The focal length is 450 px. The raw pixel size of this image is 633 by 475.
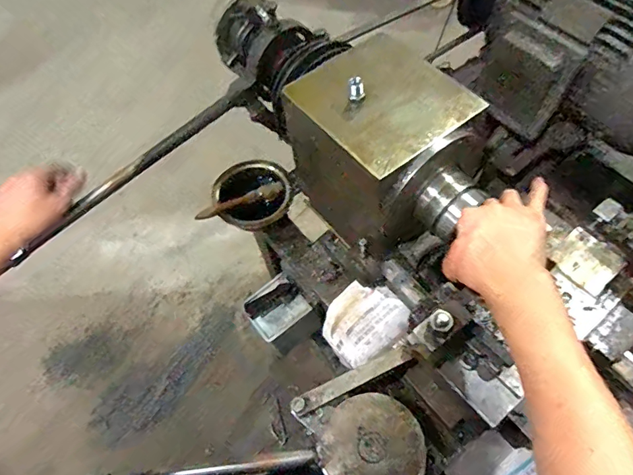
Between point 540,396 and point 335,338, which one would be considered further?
point 335,338

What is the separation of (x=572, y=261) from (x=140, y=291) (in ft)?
4.487

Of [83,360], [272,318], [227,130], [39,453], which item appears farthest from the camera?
[227,130]

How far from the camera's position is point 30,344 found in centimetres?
140.9

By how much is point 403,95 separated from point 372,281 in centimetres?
24.0

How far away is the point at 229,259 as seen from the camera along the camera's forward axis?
1618mm

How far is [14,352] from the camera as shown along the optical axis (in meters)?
1.390

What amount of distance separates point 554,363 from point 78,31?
1.580 meters

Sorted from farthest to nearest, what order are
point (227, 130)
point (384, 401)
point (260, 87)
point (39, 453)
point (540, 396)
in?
point (227, 130), point (39, 453), point (260, 87), point (384, 401), point (540, 396)

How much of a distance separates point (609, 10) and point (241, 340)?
3.919 feet

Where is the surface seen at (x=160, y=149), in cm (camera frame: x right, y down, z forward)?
(-20.9, -11.8, 61.4)

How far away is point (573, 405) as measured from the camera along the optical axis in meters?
0.279

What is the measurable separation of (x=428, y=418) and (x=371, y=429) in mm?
67

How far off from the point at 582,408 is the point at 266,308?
519 millimetres

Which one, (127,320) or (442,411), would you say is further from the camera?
(127,320)

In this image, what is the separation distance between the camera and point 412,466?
0.412 metres

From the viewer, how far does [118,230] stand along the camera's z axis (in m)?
1.600

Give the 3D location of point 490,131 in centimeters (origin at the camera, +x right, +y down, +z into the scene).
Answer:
(27.5, -16.7, 70.1)

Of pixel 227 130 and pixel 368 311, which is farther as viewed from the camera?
pixel 227 130

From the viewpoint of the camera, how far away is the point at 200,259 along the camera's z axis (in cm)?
161.8

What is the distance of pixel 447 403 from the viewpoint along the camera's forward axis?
1.489 feet

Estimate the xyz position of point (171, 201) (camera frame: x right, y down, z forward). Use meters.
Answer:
(-0.524, -0.129, 1.653)

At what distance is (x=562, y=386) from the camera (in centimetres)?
29.1
